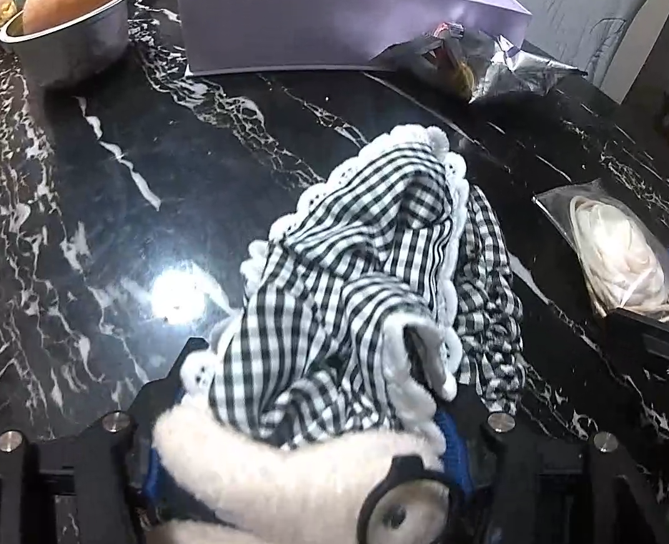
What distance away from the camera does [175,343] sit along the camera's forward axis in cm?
12.5

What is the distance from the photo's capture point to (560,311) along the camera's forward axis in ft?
0.485

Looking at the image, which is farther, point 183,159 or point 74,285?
point 183,159

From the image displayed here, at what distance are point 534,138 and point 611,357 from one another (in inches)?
5.44

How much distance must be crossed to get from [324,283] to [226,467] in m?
0.051

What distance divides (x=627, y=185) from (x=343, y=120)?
0.198 metres

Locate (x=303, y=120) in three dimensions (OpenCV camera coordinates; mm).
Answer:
(-15, -78, 187)

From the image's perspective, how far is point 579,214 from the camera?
0.160m

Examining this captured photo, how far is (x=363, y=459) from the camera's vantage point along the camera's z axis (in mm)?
80

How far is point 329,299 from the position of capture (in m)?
0.095

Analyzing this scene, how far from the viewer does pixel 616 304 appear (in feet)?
0.443

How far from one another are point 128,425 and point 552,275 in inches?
6.77

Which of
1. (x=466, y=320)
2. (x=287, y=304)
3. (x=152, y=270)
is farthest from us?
(x=152, y=270)

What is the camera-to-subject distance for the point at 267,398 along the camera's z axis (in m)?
0.088

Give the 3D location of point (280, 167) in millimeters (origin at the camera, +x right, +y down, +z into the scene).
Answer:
(-24, -47, 169)

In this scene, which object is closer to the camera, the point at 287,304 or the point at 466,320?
the point at 287,304

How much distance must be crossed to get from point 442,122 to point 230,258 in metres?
0.140

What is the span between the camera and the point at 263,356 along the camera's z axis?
89 millimetres

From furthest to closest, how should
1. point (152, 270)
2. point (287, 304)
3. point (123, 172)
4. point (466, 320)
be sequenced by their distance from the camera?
point (123, 172) > point (152, 270) > point (466, 320) > point (287, 304)

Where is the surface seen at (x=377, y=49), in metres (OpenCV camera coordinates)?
(0.028, -0.134, 0.203)

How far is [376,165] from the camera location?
10.8 centimetres

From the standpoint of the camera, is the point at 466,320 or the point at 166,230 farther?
the point at 166,230

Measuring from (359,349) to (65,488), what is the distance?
0.079 meters
